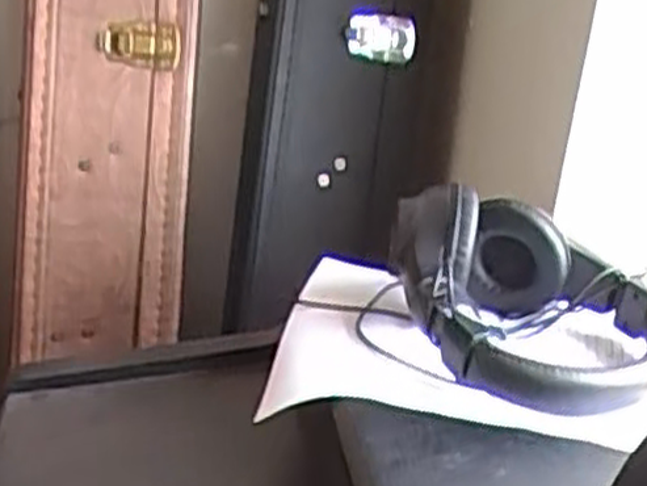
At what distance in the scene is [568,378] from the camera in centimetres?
56.9

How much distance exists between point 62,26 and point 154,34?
0.431 feet

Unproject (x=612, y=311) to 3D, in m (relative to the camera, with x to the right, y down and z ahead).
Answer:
(0.197, 0.047, 0.681)

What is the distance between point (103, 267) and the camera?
1030 millimetres

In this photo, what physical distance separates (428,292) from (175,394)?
8.15 inches

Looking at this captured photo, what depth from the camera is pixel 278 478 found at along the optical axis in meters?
0.574

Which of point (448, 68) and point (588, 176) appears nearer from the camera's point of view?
point (588, 176)

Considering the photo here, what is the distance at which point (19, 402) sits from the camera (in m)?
0.697

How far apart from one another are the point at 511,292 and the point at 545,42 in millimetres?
585

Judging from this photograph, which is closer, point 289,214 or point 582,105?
point 582,105

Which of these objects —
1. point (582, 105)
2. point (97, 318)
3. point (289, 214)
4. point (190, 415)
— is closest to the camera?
point (190, 415)

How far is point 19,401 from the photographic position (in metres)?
0.697

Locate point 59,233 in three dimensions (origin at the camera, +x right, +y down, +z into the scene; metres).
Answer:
(-0.263, -0.010, 1.030)

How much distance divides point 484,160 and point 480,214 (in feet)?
2.036

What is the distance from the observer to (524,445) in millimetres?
540

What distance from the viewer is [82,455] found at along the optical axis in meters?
0.637

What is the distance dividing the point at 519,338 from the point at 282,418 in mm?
184

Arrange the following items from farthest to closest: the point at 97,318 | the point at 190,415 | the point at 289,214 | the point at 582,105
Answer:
the point at 289,214
the point at 97,318
the point at 582,105
the point at 190,415

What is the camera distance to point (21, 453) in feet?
2.078

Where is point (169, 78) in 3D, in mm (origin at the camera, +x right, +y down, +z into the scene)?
(-164, -177, 1099)

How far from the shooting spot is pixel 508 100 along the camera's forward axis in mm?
1242

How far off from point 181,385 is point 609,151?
0.399 m

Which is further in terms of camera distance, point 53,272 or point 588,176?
point 53,272
